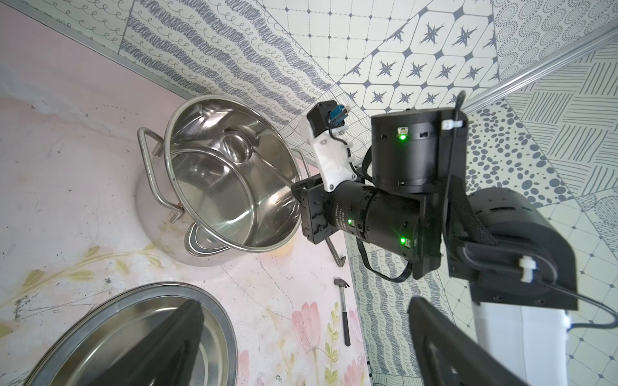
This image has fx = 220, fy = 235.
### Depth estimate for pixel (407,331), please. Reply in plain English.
Its depth is about 26.9 inches.

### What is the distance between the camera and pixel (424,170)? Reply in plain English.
About 6.6 inches from the camera.

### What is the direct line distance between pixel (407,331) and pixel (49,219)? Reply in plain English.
34.1 inches or so.

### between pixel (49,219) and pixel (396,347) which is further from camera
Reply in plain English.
Pixel (396,347) is the farther one.

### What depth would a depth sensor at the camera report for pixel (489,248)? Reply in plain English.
The depth is 5.9 inches.

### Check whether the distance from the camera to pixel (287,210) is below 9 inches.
no

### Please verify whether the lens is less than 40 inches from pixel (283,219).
yes

